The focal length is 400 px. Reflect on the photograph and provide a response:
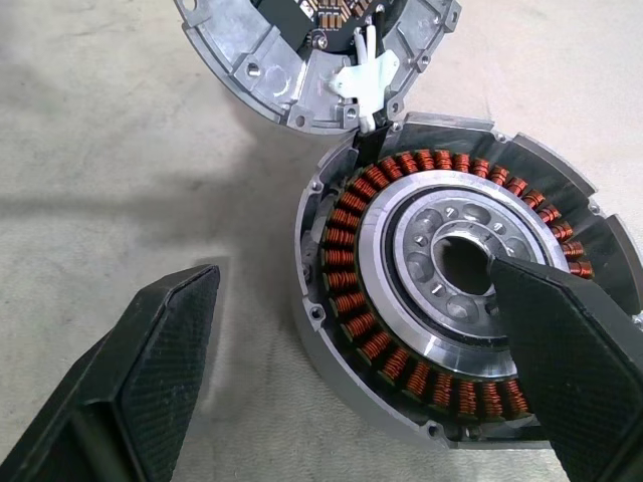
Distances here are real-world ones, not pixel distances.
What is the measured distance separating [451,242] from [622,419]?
59 mm

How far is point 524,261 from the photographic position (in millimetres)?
83

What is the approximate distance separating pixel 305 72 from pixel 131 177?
0.070 m

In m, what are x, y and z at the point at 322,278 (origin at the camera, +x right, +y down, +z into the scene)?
(0.002, 0.009, 0.100)

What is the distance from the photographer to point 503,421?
88mm

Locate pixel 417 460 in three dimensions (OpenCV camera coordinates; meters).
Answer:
(0.026, 0.056, 0.101)

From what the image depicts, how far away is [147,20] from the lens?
0.163 m

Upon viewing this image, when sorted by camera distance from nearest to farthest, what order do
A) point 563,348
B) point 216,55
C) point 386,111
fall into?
point 563,348, point 216,55, point 386,111

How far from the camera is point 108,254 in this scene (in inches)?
4.59

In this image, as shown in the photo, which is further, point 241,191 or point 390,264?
point 241,191

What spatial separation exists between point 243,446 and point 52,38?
0.165 m

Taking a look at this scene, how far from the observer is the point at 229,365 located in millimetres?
106

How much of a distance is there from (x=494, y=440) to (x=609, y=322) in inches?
1.67

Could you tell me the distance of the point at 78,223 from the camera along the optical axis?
12.0 cm

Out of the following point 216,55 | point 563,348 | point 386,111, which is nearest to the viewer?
point 563,348

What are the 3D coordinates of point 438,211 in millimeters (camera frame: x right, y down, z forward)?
(34, -8, 108)

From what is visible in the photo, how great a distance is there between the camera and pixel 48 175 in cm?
12.6

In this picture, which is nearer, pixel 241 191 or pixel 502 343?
pixel 502 343

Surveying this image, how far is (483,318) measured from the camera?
9.6 cm

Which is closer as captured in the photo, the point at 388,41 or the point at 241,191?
the point at 388,41

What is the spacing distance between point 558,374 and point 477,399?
25mm

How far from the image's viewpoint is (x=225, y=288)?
11.6cm

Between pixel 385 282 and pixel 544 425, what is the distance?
4.3cm
